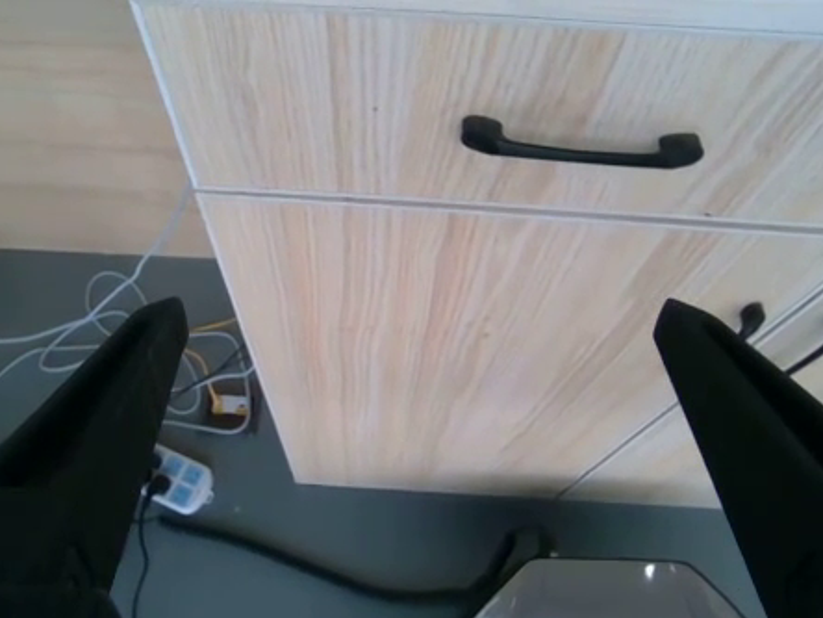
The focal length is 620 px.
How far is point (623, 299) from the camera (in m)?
0.473
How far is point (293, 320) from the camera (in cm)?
52.0
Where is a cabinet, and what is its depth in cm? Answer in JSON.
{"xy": [401, 331], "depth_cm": 53.0}
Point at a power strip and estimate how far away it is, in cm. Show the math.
Position in the image: (184, 483)
Edge pixels: (167, 509), (190, 458)
Apparent size = √((190 − 167)² + (509 − 458)²) = 56 px
True size ≈ 8.5 cm
Depth = focal length × true size / apparent size = 620 × 8.5 / 56 = 94.1 cm
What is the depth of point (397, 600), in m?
0.967
